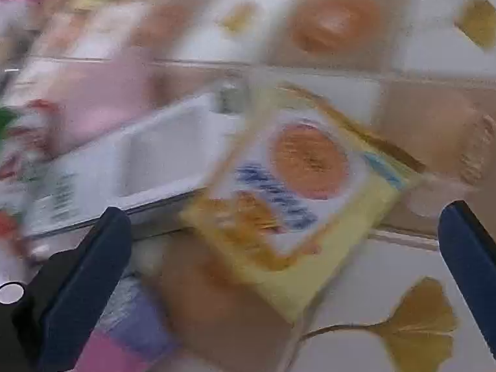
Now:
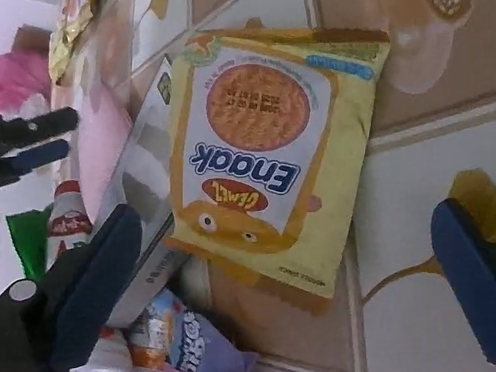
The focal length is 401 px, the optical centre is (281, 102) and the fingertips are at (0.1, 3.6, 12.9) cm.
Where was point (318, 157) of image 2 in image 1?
[335, 221]
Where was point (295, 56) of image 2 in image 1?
[356, 145]
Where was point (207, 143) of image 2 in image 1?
[258, 165]
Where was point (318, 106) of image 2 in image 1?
[352, 187]
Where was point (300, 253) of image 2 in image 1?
[283, 279]
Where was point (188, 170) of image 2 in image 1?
[230, 174]
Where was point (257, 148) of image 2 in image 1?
[293, 189]
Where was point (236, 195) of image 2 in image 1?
[260, 213]
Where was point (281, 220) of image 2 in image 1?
[282, 249]
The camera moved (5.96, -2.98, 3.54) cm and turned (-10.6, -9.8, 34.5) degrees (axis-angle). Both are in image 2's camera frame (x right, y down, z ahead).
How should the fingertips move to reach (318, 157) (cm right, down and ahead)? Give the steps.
In image 1: (335, 221)
Lens distortion: small
Without the rotation = (335, 221) rotated by (10.6, 9.8, -34.5) degrees = (439, 79)
Parallax in x = 439 − 318 = 121 px
Pixels from centre = 439 − 281 = 158 px
Depth = (focal length × move right − pixels from centre × move ahead) / parallax = (401 × 5.96 − 158 × 3.54) / 121 = (2389.96 − 559.32) / 121 = 1830.64 / 121 = 15.1 cm
Right of the camera = (x − centre x) × depth / focal length = (318 − 281) × 15.1 / 401 = 1.4 cm
Down from the camera = (y − centre y) × depth / focal length = (157 − 102) × 15.1 / 401 = 2.1 cm
Offset = (right, down, depth) − fingertips = (1.4, 2.1, 15.1) − (0.1, 3.6, 12.9) = (1.3, -1.5, 2.2) cm
Would closing now pinch that exact spot? no
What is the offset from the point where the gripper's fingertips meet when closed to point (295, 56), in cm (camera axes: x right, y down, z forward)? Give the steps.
In image 1: (356, 145)
Lens distortion: small
Without the rotation = (356, 145) rotated by (10.6, 9.8, -34.5) degrees = (417, 1)
Parallax in x = 417 − 295 = 122 px
Pixels from centre = 417 − 281 = 136 px
Depth = (focal length × move right − pixels from centre × move ahead) / parallax = (401 × 5.96 − 136 × 3.54) / 122 = (2389.96 − 481.44) / 122 = 1908.52 / 122 = 15.6 cm
Right of the camera = (x − centre x) × depth / focal length = (295 − 281) × 15.6 / 401 = 0.5 cm
Down from the camera = (y − centre y) × depth / focal length = (56 − 102) × 15.6 / 401 = -1.8 cm
Offset = (right, down, depth) − fingertips = (0.5, -1.8, 15.6) − (0.1, 3.6, 12.9) = (0.4, -5.4, 2.7) cm
Would closing now pinch that exact spot? no
